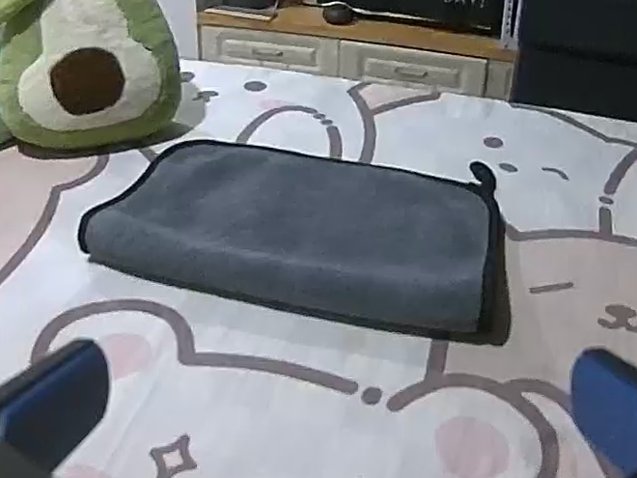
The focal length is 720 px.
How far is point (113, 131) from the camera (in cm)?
63.6
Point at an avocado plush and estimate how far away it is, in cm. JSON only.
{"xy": [88, 50], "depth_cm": 61.3}
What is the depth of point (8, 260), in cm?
50.7
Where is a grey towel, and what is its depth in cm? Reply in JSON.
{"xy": [382, 246], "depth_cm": 52.4}
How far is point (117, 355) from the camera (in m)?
0.436
